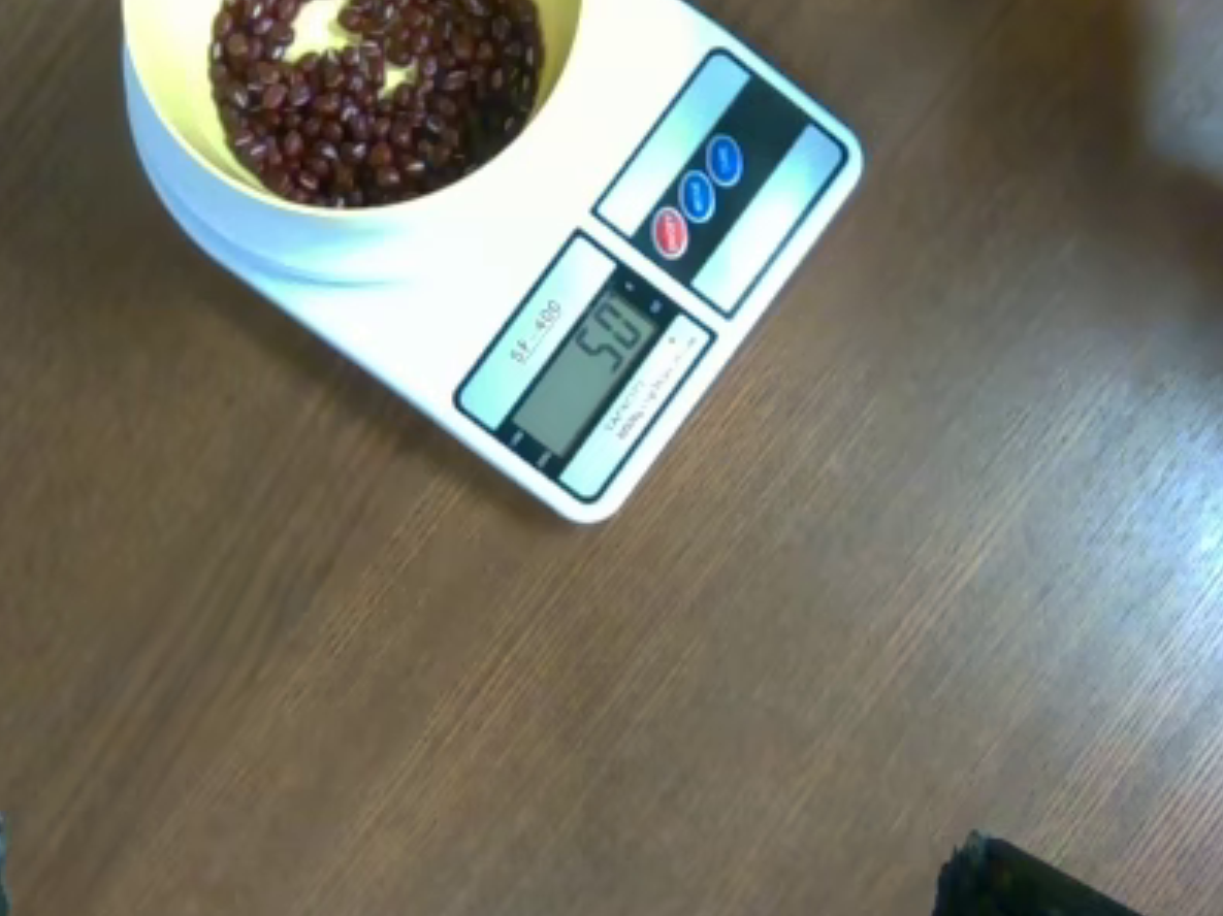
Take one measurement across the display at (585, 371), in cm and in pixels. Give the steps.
Actual span: about 5.1 cm
Opposite edges: (535, 441), (632, 308)
Span in pixels = sqrt((632 - 535)^2 + (441 - 308)^2) = 165 px
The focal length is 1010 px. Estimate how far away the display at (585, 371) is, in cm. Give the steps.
Distance from the camera = focal length * actual span / span in pixels = 1010 * 5.1 / 165 = 31.2 cm
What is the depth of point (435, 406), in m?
0.309
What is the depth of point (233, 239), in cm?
30.3
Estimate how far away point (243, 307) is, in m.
0.337
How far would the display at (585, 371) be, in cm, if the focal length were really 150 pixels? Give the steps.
Distance from the camera = focal length * actual span / span in pixels = 150 * 5.1 / 165 = 4.6 cm
